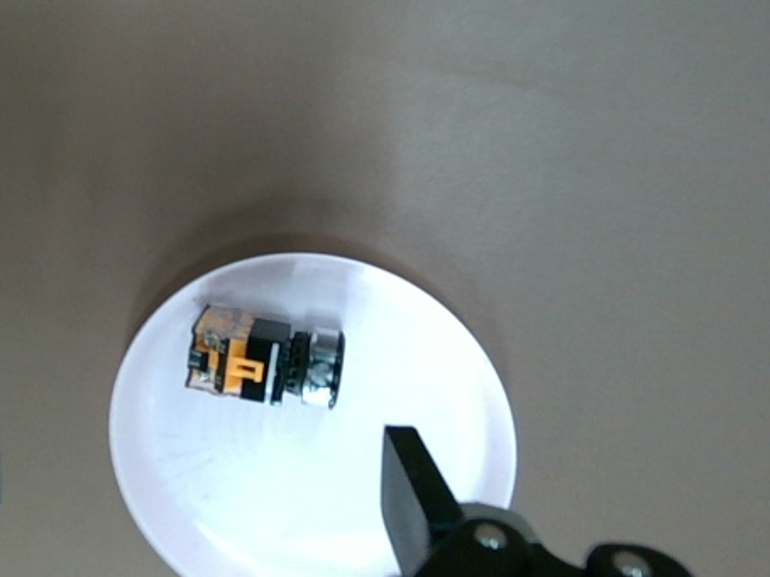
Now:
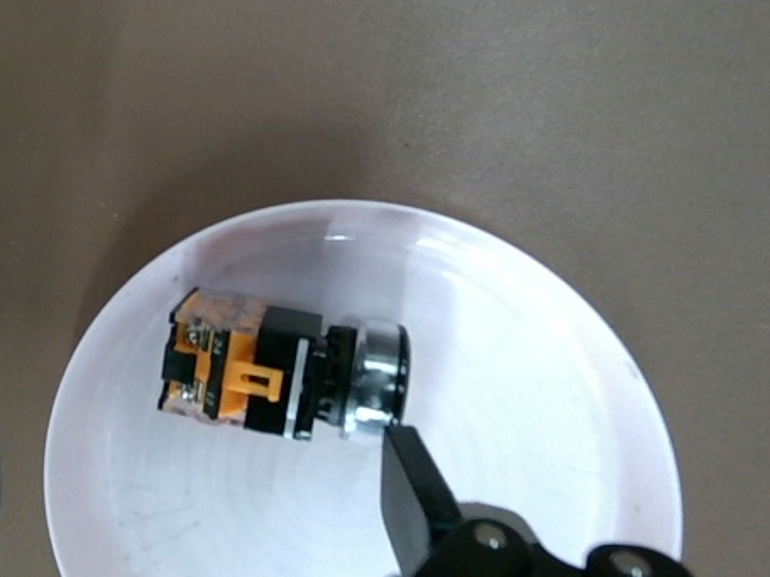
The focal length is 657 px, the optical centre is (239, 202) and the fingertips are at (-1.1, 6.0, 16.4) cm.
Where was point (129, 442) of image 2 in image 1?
[165, 407]
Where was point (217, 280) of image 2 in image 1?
[221, 299]
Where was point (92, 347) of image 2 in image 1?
[139, 347]
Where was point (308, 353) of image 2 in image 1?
[279, 352]
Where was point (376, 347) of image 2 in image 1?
[323, 346]
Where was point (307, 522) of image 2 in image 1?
[285, 457]
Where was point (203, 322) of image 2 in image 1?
[213, 332]
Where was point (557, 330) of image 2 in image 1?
[448, 341]
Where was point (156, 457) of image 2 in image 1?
[183, 417]
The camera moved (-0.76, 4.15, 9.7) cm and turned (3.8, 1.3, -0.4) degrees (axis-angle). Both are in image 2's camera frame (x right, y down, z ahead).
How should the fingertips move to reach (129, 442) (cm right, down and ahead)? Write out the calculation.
Same point in image 1: (165, 407)
Lens distortion: small, but the shift is too small to rely on once the turn is undone
Depth by eye ≈ 21.6 cm
Right of the camera = (x − centre x) × depth ÷ focal length = (129 − 239) × 21.6 ÷ 657 = -3.6 cm
Down from the camera = (y − centre y) × depth ÷ focal length = (442 − 202) × 21.6 ÷ 657 = 7.9 cm
Offset = (right, down, depth) − fingertips = (-3.6, 7.9, 21.6) − (-1.1, 6.0, 16.4) = (-2.5, 1.9, 5.2) cm
Between the fingers? no
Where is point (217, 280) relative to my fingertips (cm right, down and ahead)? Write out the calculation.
Same point in image 1: (221, 299)
Lens distortion: small
Without the rotation = (221, 299) rotated by (-3.8, -1.3, 0.4) degrees = (205, 344)
Shift in y = 344 − 280 = 64 px
Pixels from centre = 344 − 202 = 142 px
Depth = (focal length × move down − pixels from centre × move ahead) ÷ shift = (657 × 4.15 − 142 × 9.7) ÷ 64 = (2726.55 − 1377.4) ÷ 64 = 1349.15 ÷ 64 = 21.1 cm
Right of the camera = (x − centre x) × depth ÷ focal length = (217 − 239) × 21.1 ÷ 657 = -0.7 cm
Down from the camera = (y − centre y) × depth ÷ focal length = (280 − 202) × 21.1 ÷ 657 = 2.5 cm
Offset = (right, down, depth) − fingertips = (-0.7, 2.5, 21.1) − (-1.1, 6.0, 16.4) = (0.4, -3.5, 4.7) cm
Between the fingers? no
